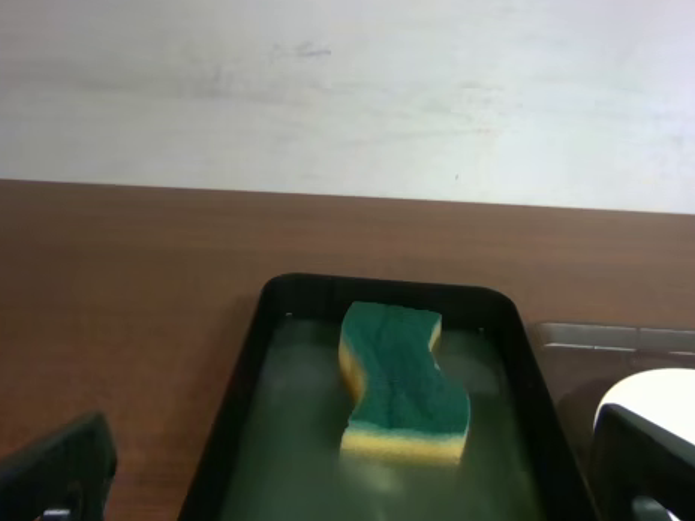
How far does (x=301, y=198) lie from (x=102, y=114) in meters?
0.257

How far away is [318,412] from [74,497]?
230mm

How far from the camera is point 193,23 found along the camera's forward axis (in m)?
0.530

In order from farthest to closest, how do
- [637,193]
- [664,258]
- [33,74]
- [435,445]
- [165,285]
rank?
[637,193], [33,74], [664,258], [165,285], [435,445]

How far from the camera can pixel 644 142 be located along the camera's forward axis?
0.588 m

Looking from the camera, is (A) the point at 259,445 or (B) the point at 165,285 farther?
(B) the point at 165,285

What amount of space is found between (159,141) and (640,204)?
621mm

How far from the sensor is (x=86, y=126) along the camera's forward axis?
590 mm

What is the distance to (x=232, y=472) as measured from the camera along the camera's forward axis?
264 mm

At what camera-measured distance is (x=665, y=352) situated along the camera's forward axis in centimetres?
37.6

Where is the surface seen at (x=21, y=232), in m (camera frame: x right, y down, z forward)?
(-0.320, -0.027, 0.480)

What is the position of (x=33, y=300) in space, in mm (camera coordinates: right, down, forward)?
(-250, 32, 389)

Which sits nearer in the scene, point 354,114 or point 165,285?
point 165,285

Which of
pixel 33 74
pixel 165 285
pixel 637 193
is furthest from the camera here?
pixel 637 193

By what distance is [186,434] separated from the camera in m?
0.287

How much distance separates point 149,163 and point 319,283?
0.355m

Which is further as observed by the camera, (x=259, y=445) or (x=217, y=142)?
(x=217, y=142)

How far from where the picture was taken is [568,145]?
0.592 meters

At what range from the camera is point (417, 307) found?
0.384 meters

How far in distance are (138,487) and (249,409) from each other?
0.073 metres

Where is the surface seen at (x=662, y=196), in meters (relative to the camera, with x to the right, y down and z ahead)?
(0.412, -0.083, 0.624)

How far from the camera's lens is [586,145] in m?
0.592

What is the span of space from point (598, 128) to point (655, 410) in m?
0.386
